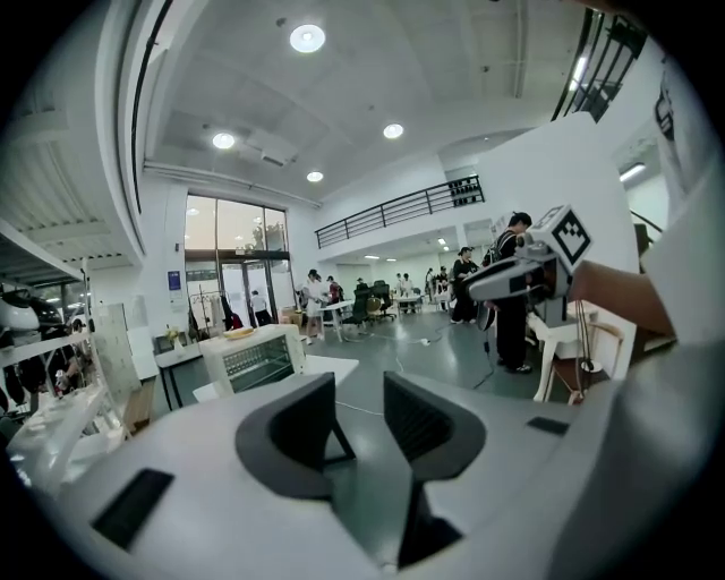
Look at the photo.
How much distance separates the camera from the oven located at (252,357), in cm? 82.1 cm.
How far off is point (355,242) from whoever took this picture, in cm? 572.0 cm.
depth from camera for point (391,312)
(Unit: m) 5.482 m.
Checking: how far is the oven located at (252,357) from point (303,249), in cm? 583.2 cm.
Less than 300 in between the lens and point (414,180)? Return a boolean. True
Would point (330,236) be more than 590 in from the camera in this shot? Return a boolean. False
